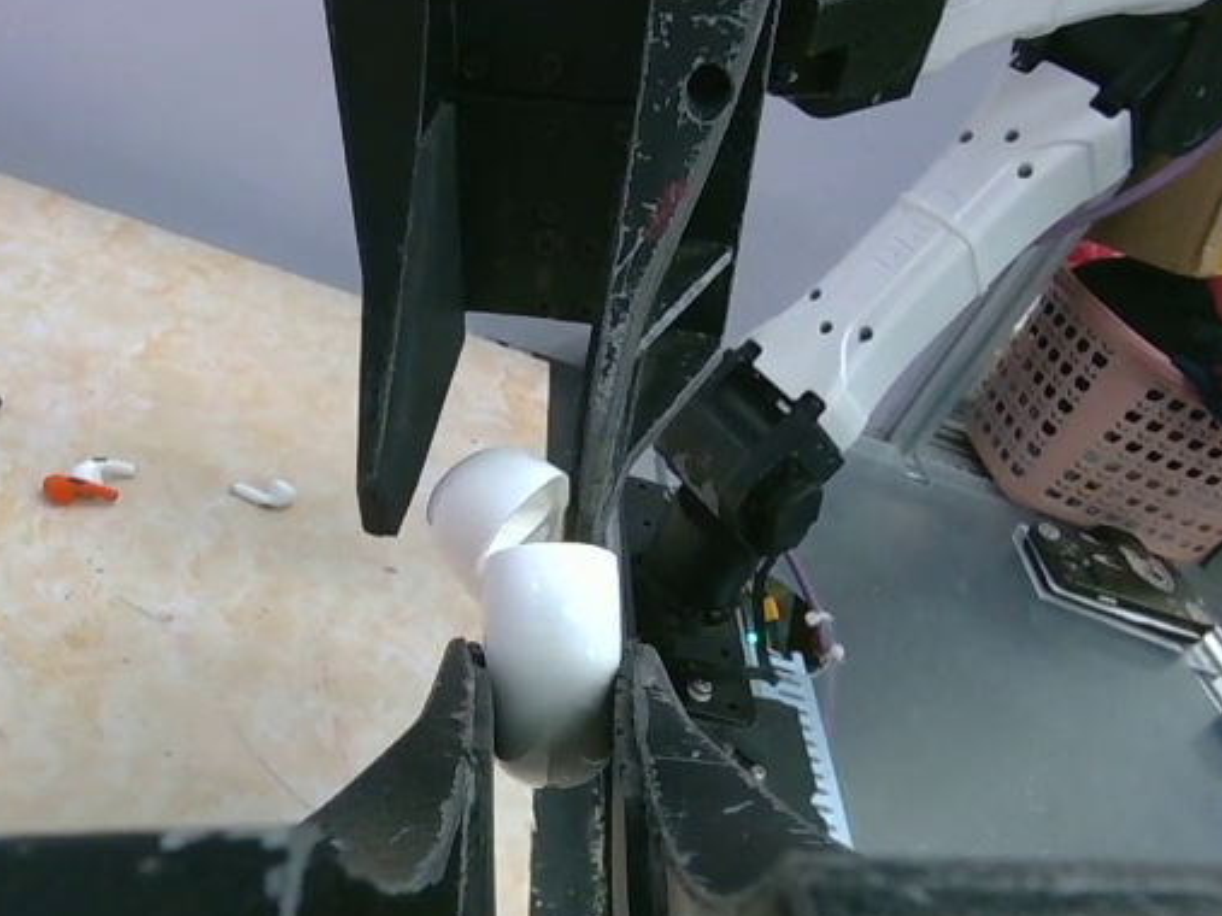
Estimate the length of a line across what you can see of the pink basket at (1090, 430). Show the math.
True span ≈ 15.9 cm
Edge pixels: (1077, 523), (1183, 376)
Apparent span = √((1183 - 1077)² + (523 - 376)²) = 181 px
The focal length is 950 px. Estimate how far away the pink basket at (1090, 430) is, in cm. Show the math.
Depth = focal length · true span / apparent span = 950 · 15.9 / 181 = 83.5 cm
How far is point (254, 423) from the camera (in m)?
0.55
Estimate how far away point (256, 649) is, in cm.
43.2
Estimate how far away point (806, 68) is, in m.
0.26
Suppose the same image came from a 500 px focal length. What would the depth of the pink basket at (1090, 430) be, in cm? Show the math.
Depth = focal length · true span / apparent span = 500 · 15.9 / 181 = 43.9 cm
